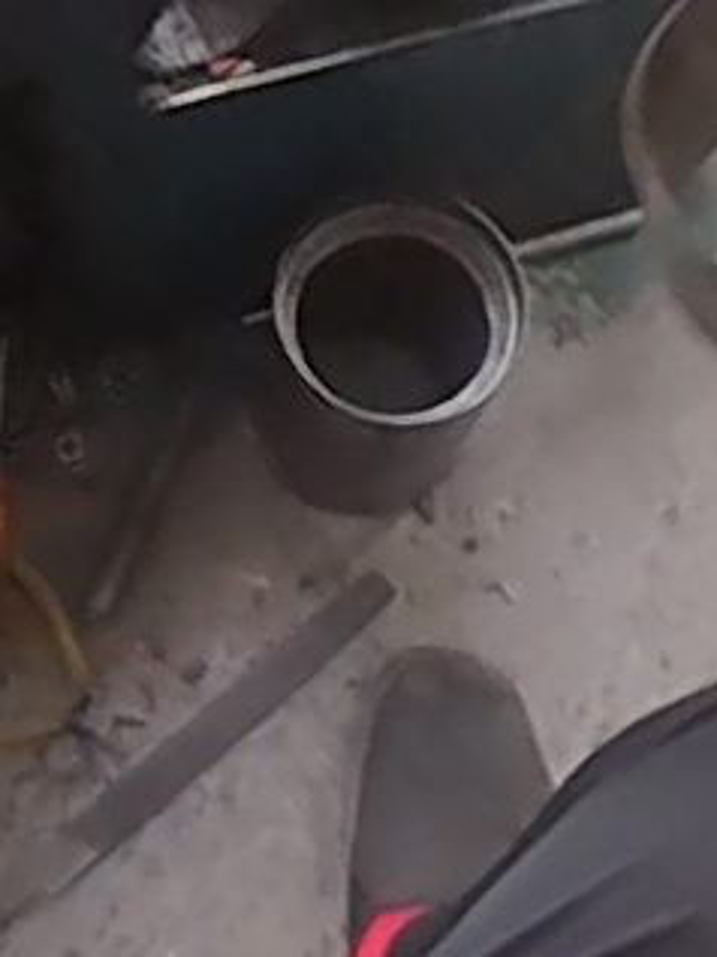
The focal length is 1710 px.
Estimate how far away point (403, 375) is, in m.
0.827
